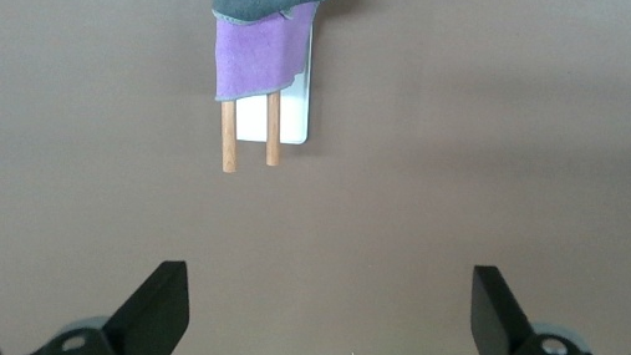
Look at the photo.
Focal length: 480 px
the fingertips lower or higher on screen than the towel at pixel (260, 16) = lower
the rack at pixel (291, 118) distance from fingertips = 44.7cm
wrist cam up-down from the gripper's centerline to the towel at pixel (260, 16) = 12.5cm up
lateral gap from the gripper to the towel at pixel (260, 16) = 8.7cm to the left
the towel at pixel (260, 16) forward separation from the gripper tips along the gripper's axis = 30.8cm
